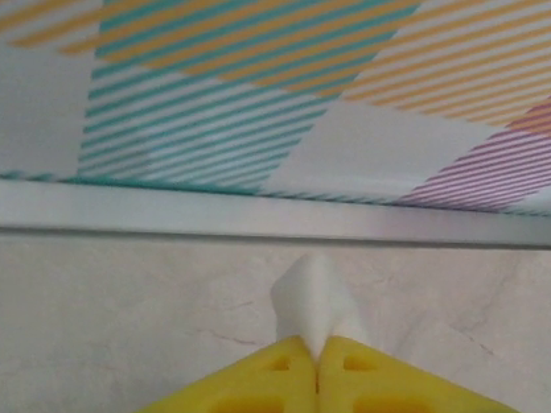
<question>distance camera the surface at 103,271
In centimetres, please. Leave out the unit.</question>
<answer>21.9</answer>
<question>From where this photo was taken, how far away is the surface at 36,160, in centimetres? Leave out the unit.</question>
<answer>22.2</answer>
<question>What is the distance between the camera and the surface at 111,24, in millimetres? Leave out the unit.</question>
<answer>150</answer>
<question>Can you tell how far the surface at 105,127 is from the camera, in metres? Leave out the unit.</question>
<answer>0.202</answer>
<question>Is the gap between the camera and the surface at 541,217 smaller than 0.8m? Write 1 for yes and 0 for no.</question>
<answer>1</answer>
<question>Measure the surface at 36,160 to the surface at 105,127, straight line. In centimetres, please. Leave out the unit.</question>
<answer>4.1</answer>
